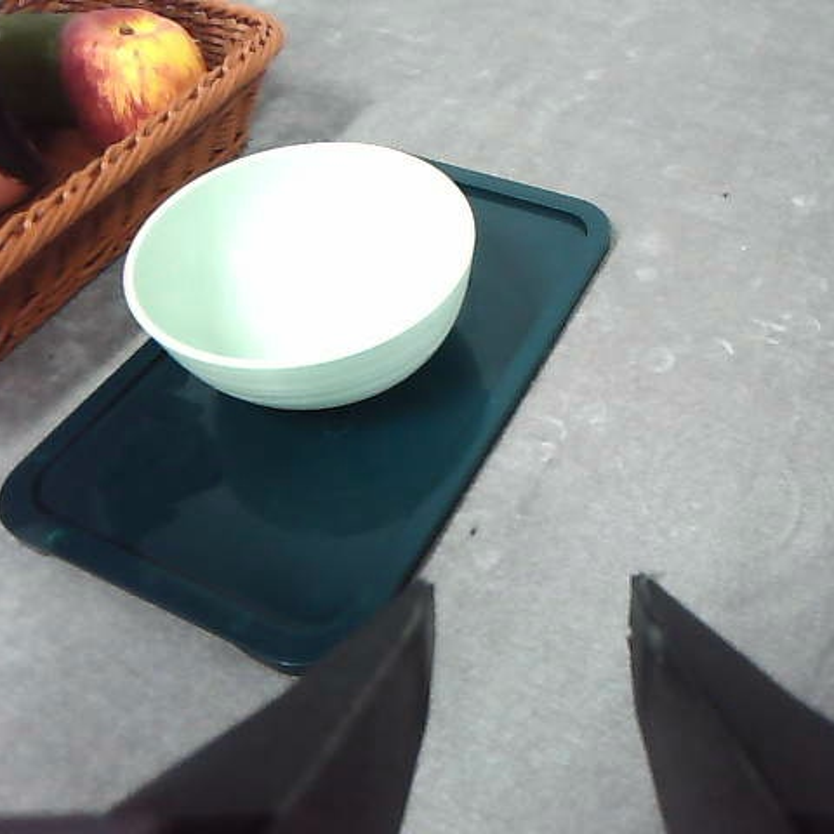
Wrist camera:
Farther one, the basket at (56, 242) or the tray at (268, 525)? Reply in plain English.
Depth comparison of the basket at (56, 242) and the tray at (268, 525): the farther is the basket.
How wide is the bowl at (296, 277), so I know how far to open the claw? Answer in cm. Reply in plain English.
The bowl at (296, 277) measures 12.1 cm across.
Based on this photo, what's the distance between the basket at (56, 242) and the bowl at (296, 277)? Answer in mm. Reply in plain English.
The distance from the basket at (56, 242) to the bowl at (296, 277) is 105 mm.
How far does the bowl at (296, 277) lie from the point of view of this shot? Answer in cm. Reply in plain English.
The bowl at (296, 277) sits 34.8 cm from the camera.
